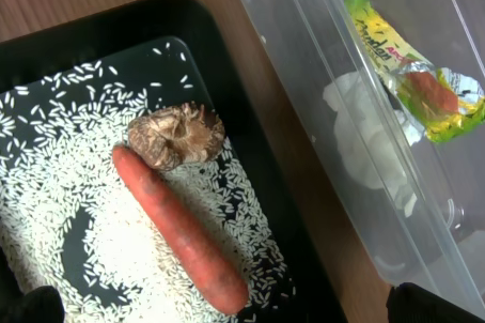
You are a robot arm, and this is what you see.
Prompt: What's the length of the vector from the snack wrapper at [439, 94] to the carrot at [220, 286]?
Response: 19.3 centimeters

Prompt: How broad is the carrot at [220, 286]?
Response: 2.4 centimeters

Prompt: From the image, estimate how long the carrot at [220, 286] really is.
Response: 13.5 centimeters

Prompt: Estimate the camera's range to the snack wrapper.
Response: 23.0 centimeters

